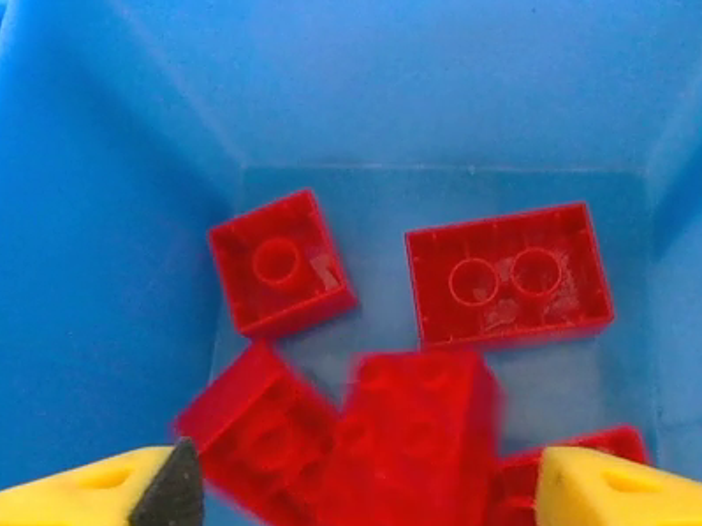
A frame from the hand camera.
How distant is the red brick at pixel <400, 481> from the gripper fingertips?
6.6 cm

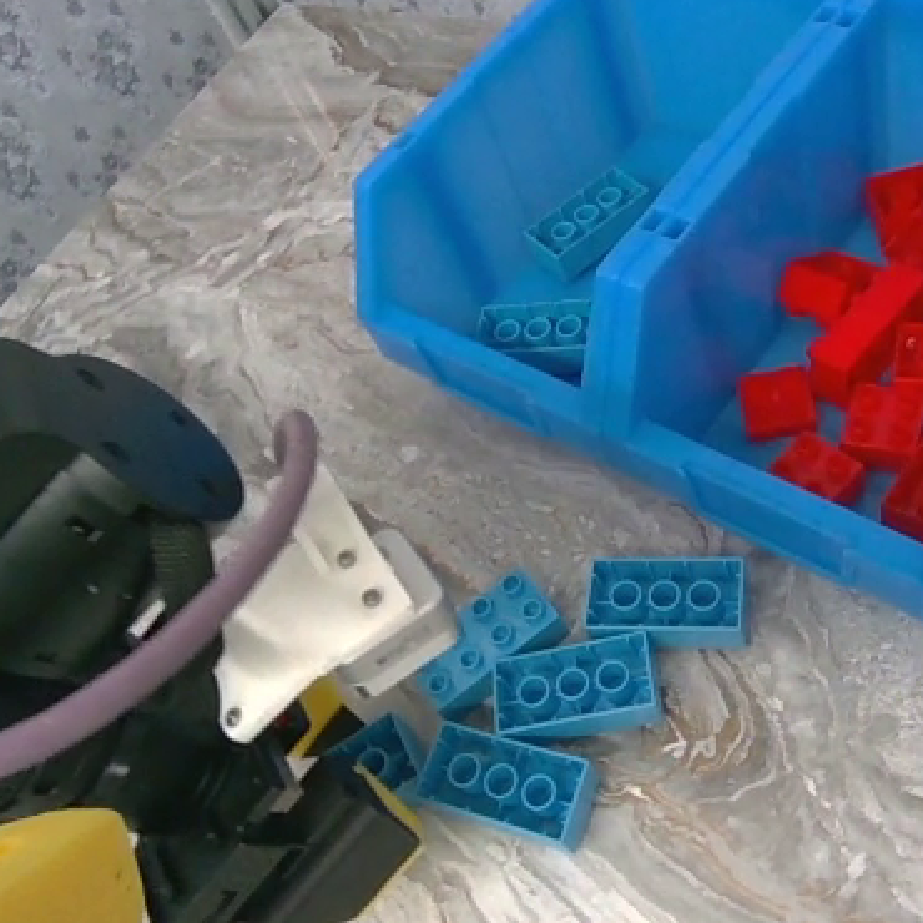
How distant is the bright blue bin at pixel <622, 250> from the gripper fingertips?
30.6 cm

